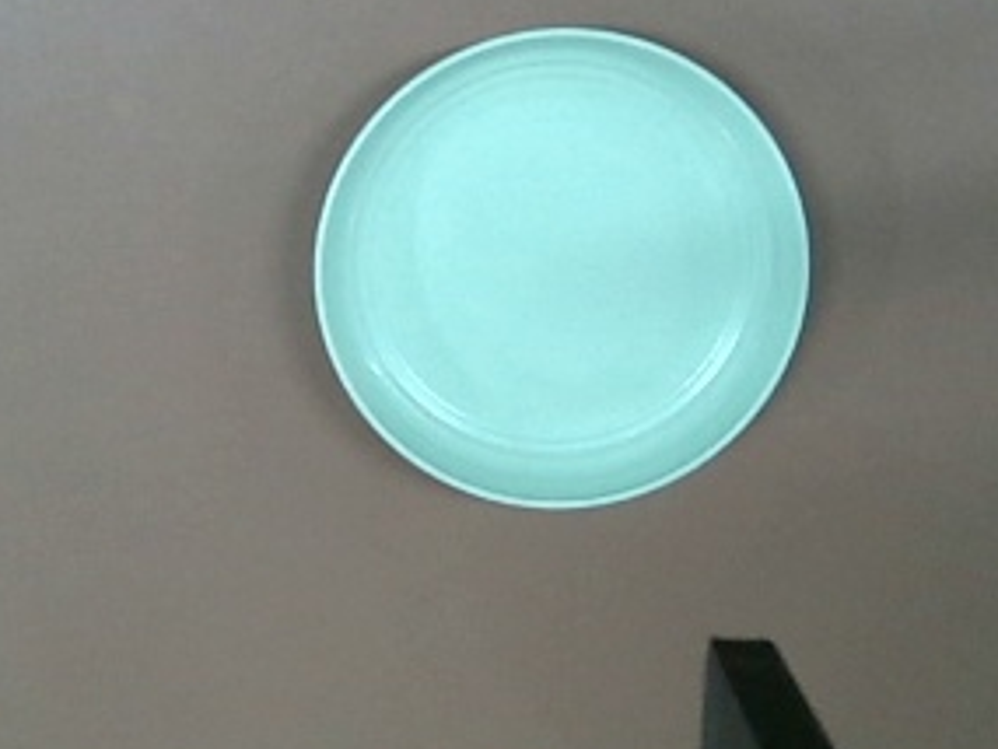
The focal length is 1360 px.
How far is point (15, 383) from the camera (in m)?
0.590
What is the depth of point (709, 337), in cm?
57.1
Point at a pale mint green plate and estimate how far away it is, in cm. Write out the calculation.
Position in the image: (565, 232)
Endpoints: (316, 267), (807, 267)
Size in pixels = 807 - 316 = 491 px
Actual size ≈ 19.9 cm
Depth = focal length × actual size / size in pixels = 1360 × 19.9 / 491 = 55.1 cm
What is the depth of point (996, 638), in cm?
59.9
